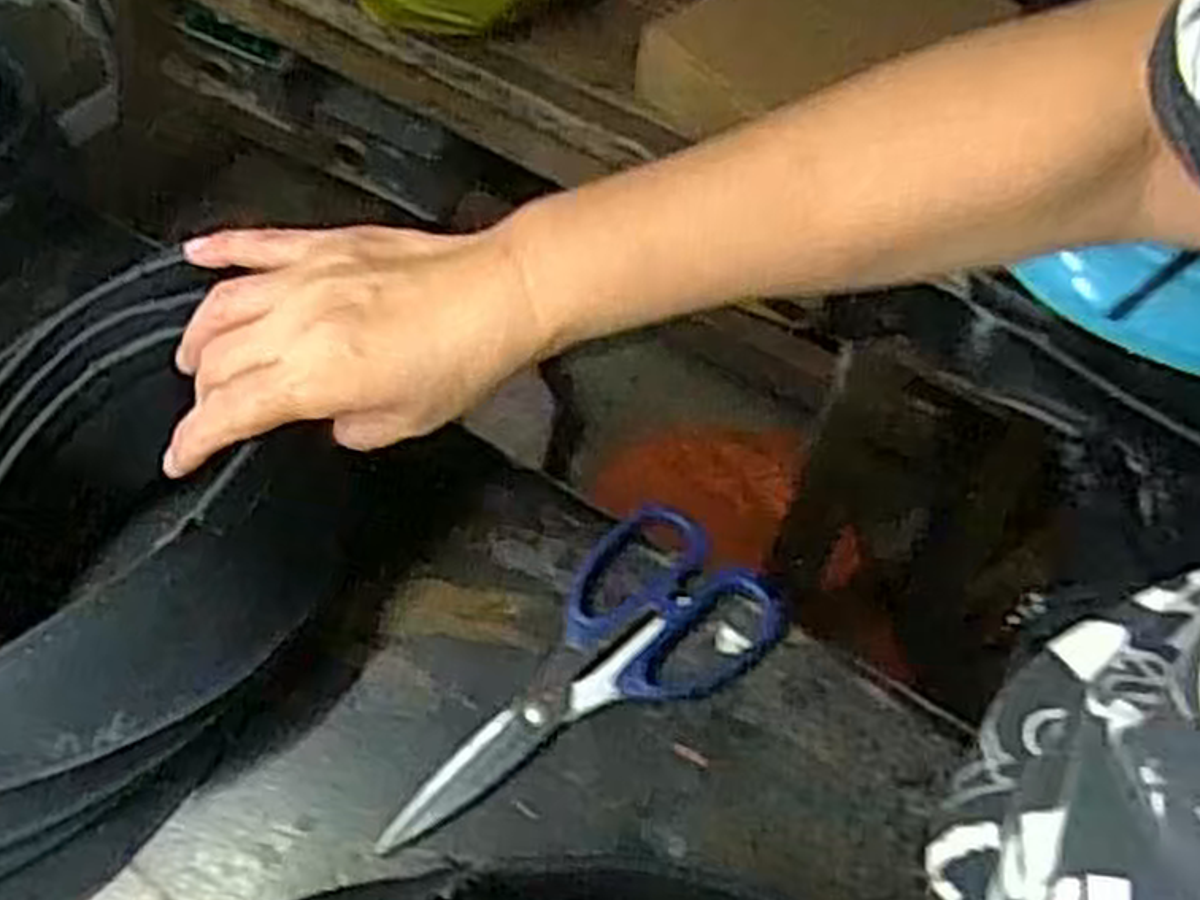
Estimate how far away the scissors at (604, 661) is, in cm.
51.0
